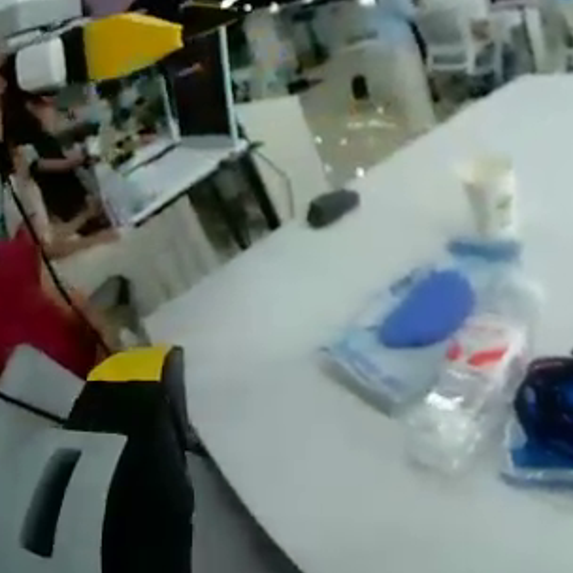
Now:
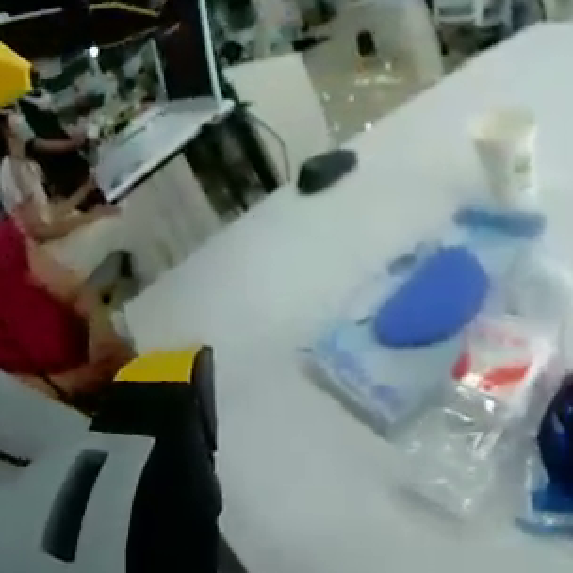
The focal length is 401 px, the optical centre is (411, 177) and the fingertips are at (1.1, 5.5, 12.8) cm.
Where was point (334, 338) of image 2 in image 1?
[346, 341]
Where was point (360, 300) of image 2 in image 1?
[367, 313]
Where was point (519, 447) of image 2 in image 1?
[499, 412]
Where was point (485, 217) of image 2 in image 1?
[472, 247]
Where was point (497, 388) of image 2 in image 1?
[481, 366]
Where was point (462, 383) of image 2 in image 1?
[452, 365]
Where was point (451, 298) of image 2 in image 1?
[443, 310]
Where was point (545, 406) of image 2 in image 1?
[521, 380]
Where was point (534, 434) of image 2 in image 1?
[511, 400]
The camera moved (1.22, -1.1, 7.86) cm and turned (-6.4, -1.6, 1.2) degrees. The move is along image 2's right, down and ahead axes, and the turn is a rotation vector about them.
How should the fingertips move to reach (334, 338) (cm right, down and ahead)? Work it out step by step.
Same point in image 1: (346, 341)
Lens distortion: large, but it mostly cancels out here
Without the rotation = (346, 341) rotated by (6.4, 1.6, -1.2) degrees = (363, 291)
Disparity in y = 291 - 338 = -47 px
Pixels from centre = 291 - 177 = 114 px
Depth = (focal length * move down - pixels from centre * move ahead) / disparity = (401 * (-1.1) - 114 * 7.86) / (-47) = (-441.1 - 896.04) / (-47) = -1337.14 / (-47) = 28.4 cm
Right of the camera ~ -5.9 cm
Down from the camera ~ 12.3 cm
From the fingertips = (right, down, depth) - fingertips = (-5.9, 12.3, 28.4) - (1.1, 5.5, 12.8) = (-7.0, 6.8, 15.6) cm
Is that point where the fingertips would close? no
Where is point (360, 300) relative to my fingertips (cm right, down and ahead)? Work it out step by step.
Same point in image 1: (367, 313)
Lens distortion: small
Without the rotation = (367, 313) rotated by (6.4, 1.6, -1.2) degrees = (382, 265)
Disparity in y = 265 - 300 = -35 px
Pixels from centre = 265 - 177 = 88 px
Depth = (focal length * move down - pixels from centre * move ahead) / disparity = (401 * (-1.1) - 88 * 7.86) / (-35) = (-441.1 - 691.68) / (-35) = -1132.78 / (-35) = 32.4 cm
Right of the camera ~ -4.3 cm
Down from the camera ~ 10.3 cm
From the fingertips = (right, down, depth) - fingertips = (-4.3, 10.3, 32.4) - (1.1, 5.5, 12.8) = (-5.4, 4.8, 19.6) cm
Is that point where the fingertips would close? no
